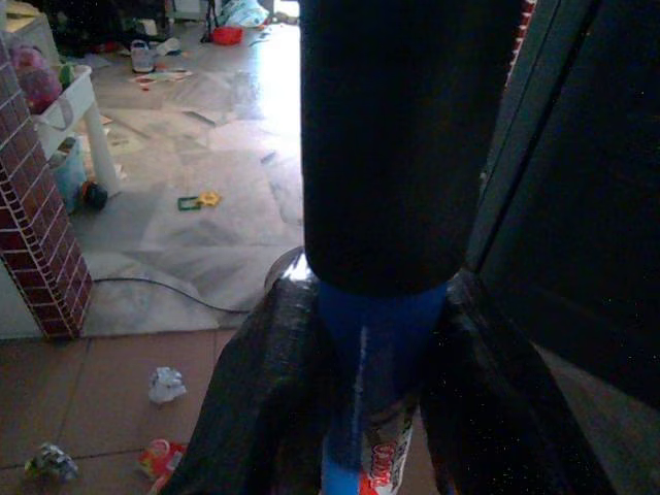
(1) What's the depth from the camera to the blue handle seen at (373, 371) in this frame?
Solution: around 0.069 m
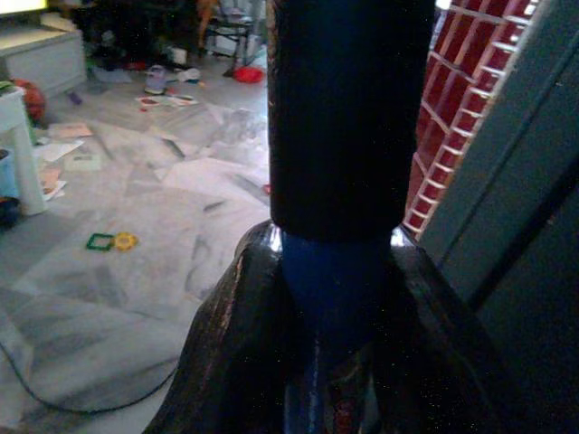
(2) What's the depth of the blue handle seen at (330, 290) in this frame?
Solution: around 0.064 m
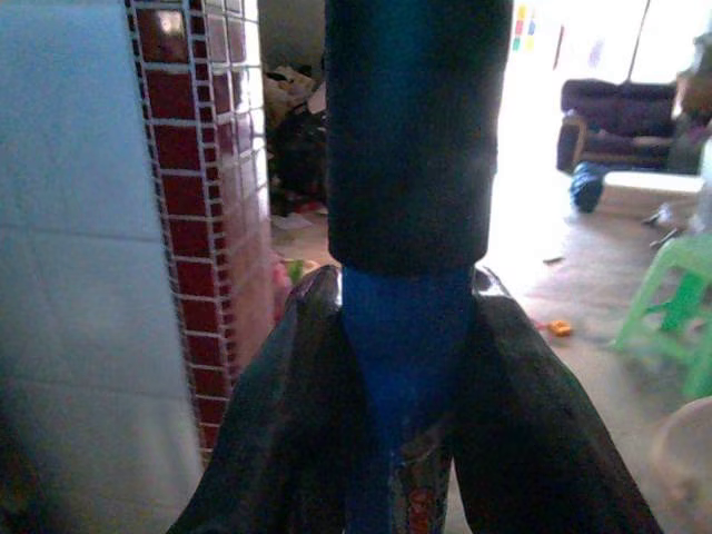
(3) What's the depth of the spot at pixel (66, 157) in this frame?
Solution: around 0.490 m
